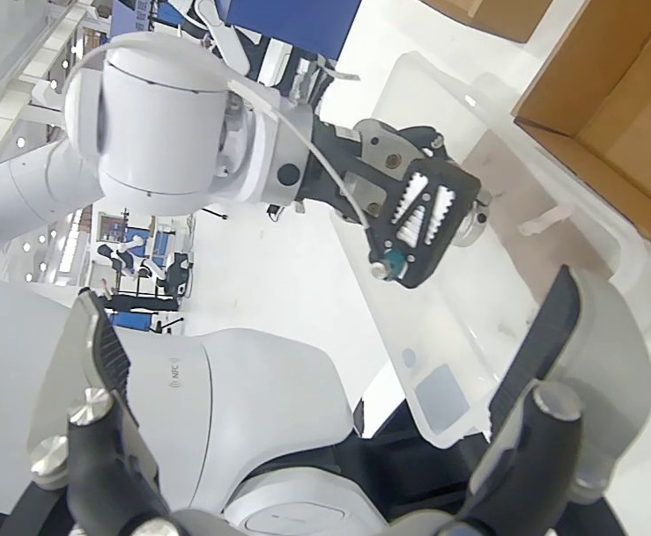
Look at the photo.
### How far from the camera would you say the spot at x=558, y=473 is?
A) 98 mm B) 69 mm C) 49 mm
B) 69 mm

### What distance is the spot at x=611, y=328 from the camera at?
A) 85 mm B) 52 mm
A) 85 mm

### Please report the distance between the lens and the spot at x=114, y=173.
A) 67 mm B) 263 mm C) 133 mm D) 34 mm
B) 263 mm

